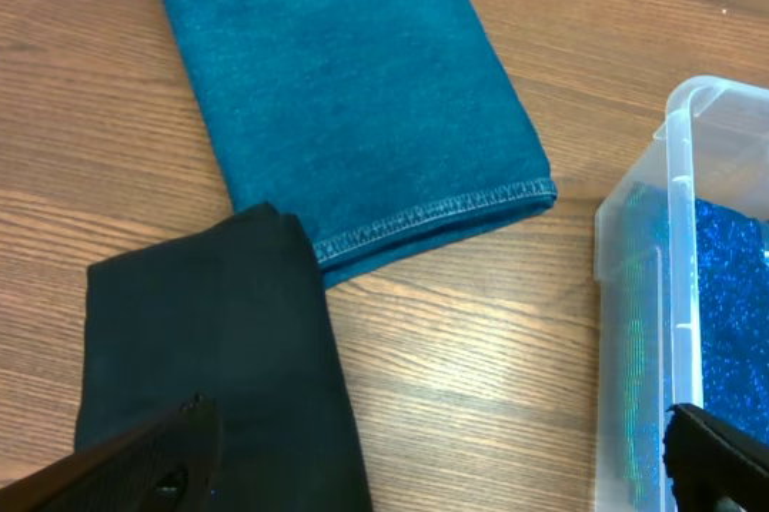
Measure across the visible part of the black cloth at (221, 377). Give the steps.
Physical size ≈ 14.1 cm
Opposite edges: (80, 409), (337, 352)
Apparent size = √((337 - 80)² + (409 - 352)²) = 263 px
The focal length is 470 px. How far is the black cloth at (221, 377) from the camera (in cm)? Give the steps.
Distance = focal length × physical size / apparent size = 470 × 14.1 / 263 = 25.2 cm
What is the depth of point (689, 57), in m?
0.460
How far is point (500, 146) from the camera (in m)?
0.331
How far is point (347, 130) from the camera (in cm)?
32.1
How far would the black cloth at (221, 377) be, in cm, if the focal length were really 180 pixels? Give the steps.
Distance = focal length × physical size / apparent size = 180 × 14.1 / 263 = 9.7 cm
